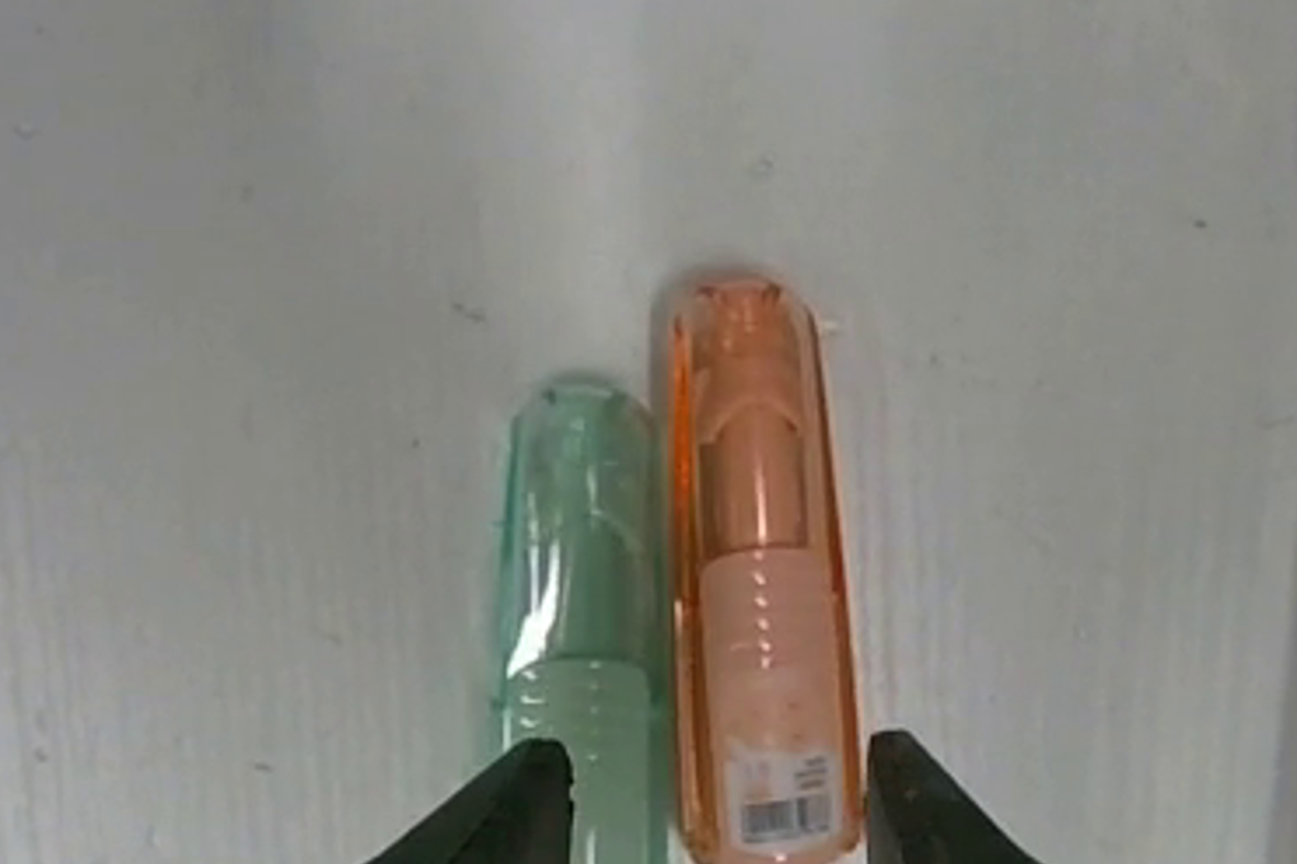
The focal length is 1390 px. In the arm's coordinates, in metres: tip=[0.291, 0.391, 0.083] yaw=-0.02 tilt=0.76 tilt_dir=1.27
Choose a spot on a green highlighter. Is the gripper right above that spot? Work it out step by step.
Green highlighter: pixel (585, 627)
Going straight down, the gripper lands at: (646, 680)
Gap right in the image ≈ -0.008 m
Gap up in the image ≈ 0.008 m
Image right, in the arm's axes = (cos(yaw), sin(yaw)) = (cos(-0.02), sin(-0.02)) = (1.000, -0.020)
Image up, in the arm's axes = (-sin(yaw), cos(yaw)) = (0.020, 1.000)
Move = gap right · image right + gap up · image up = -0.008 · (1.000, -0.020) + 0.008 · (0.020, 1.000) = (-0.008, 0.008) m
New position = tip + move = (0.291, 0.391) + (-0.008, 0.008) = (0.283, 0.399) m
Distance to move = √((-0.008)² + 0.008²) = 0.011 m
Lined up (within 0.02 m)? 0.011 < 0.02, so yes
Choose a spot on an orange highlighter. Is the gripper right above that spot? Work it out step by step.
Orange highlighter: pixel (763, 631)
Going straight down, the gripper lands at: (646, 680)
Gap right in the image ≈ 0.015 m
Gap up in the image ≈ 0.007 m
Image right, in the arm's axes = (cos(yaw), sin(yaw)) = (cos(-0.02), sin(-0.02)) = (1.000, -0.020)
Image up, in the arm's axes = (-sin(yaw), cos(yaw)) = (0.020, 1.000)
Move = gap right · image right + gap up · image up = 0.015 · (1.000, -0.020) + 0.007 · (0.020, 1.000) = (0.015, 0.007) m
New position = tip + move = (0.291, 0.391) + (0.015, 0.007) = (0.306, 0.398) m
Distance to move = √(0.015² + 0.007²) = 0.017 m
Lined up (within 0.02 m)? 0.017 < 0.02, so yes
